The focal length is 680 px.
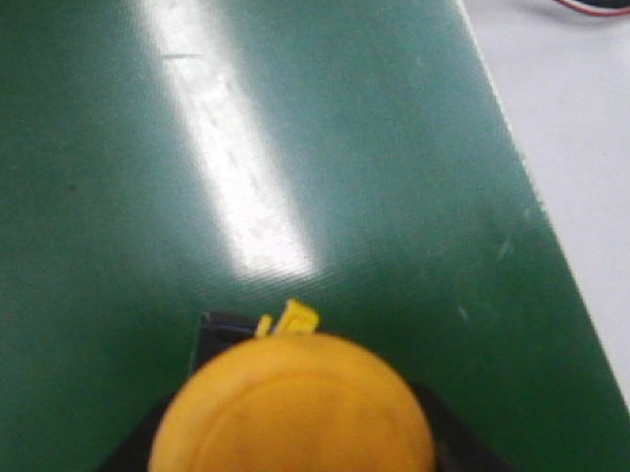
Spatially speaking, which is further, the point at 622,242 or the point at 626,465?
the point at 622,242

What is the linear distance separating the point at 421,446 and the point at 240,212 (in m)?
0.087

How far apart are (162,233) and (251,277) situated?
24 millimetres

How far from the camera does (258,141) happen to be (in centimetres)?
16.5

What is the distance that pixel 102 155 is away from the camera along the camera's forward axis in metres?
0.163

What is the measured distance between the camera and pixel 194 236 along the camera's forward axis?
0.533ft

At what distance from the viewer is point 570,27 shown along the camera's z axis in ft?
0.800

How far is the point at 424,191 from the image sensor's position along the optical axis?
16.6 cm

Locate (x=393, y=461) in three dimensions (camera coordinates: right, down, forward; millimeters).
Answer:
(10, 29, 87)

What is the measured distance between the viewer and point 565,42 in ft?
0.799

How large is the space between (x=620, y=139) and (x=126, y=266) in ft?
0.570

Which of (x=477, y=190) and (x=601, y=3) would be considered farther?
(x=601, y=3)

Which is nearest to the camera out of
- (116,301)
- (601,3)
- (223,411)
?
(223,411)

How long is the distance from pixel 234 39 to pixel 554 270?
94mm

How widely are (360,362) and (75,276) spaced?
3.66 inches

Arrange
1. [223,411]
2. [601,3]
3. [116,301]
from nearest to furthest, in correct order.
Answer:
[223,411]
[116,301]
[601,3]

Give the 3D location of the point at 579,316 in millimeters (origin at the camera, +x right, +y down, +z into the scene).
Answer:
(62, 19, 164)

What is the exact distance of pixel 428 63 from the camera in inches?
6.63

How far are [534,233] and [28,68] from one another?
12.7 cm

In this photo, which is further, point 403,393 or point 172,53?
point 172,53

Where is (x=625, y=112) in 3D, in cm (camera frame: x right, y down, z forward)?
(10.6, -4.2, 24.2)

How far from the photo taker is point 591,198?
239 millimetres

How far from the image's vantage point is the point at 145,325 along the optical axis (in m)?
0.160
